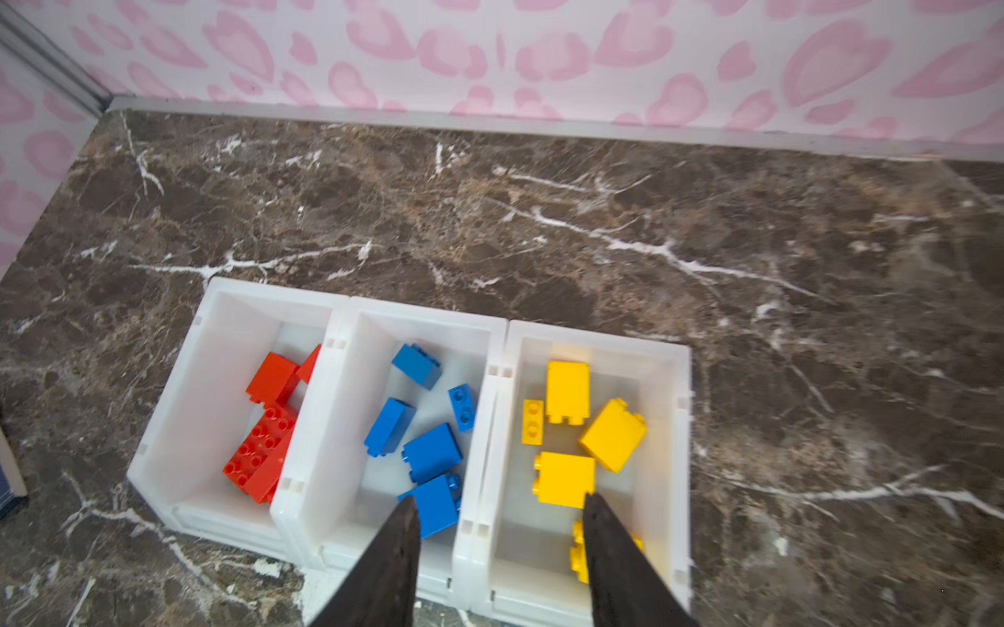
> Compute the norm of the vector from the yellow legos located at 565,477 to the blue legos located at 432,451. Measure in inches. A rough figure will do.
Around 4in
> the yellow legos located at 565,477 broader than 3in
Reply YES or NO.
NO
